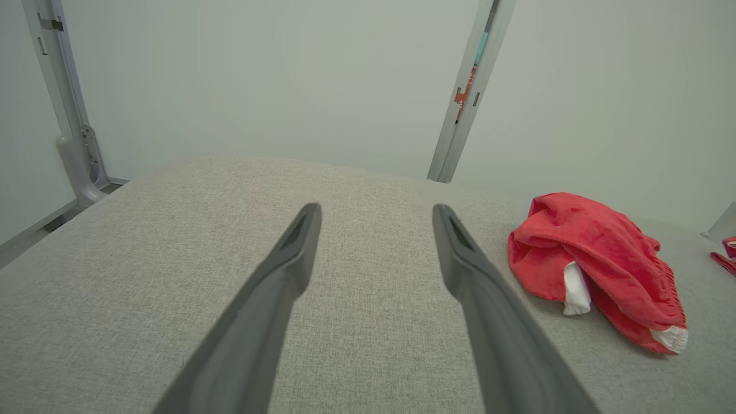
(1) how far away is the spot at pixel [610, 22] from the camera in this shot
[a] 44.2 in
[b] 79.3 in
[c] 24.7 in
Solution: c
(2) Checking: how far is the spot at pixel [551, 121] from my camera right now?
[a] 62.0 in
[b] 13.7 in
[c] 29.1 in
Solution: c
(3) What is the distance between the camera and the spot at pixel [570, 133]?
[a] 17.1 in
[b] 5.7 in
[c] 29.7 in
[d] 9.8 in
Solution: c
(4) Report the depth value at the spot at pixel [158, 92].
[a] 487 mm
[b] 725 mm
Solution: b
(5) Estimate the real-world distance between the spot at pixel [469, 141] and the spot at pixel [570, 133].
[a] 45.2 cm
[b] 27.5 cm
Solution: b
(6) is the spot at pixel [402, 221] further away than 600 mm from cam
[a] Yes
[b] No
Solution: b
